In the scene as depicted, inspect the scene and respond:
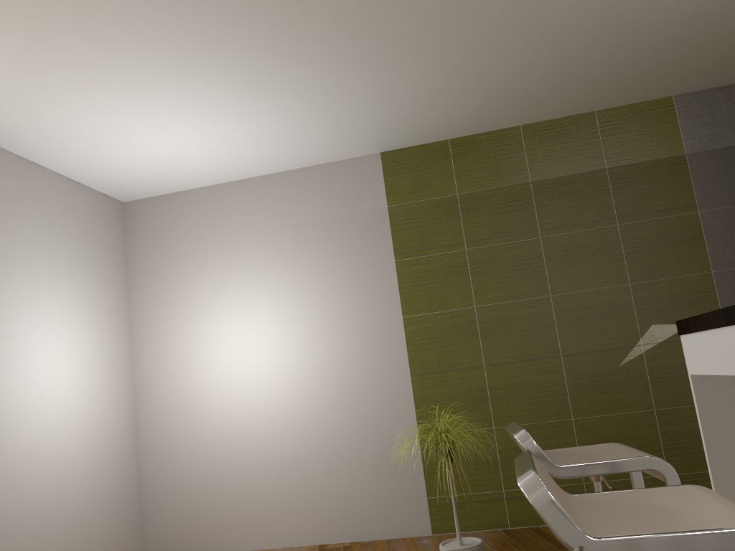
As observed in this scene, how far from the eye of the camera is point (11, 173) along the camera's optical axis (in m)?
3.95

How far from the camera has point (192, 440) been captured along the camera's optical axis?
4754 millimetres

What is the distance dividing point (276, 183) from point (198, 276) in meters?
0.94

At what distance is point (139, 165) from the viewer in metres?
4.45

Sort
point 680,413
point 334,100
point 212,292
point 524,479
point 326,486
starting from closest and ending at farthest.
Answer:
point 524,479
point 334,100
point 680,413
point 326,486
point 212,292

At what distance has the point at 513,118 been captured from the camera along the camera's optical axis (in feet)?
14.7

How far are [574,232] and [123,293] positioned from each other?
11.2ft

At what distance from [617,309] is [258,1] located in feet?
9.83

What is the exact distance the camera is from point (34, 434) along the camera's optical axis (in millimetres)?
3796

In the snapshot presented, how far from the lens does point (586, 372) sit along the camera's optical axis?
14.0 feet

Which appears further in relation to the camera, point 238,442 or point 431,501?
point 238,442

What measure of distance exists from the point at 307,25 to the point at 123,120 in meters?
1.39

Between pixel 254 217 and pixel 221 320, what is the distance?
83 centimetres

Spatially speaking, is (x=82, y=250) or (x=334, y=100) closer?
(x=334, y=100)

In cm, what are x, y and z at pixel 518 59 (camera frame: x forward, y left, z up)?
(362, -86, 123)

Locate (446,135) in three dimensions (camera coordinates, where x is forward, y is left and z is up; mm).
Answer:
(4628, -577, 1015)

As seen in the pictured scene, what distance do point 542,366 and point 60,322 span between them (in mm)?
3228

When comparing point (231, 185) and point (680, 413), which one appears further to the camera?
point (231, 185)

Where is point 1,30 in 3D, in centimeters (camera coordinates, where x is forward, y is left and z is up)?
(277, 159, 107)

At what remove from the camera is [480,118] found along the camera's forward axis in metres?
4.38

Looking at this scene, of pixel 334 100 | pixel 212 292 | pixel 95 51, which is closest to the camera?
pixel 95 51

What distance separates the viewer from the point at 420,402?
14.6ft

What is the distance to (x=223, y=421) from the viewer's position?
4.73m
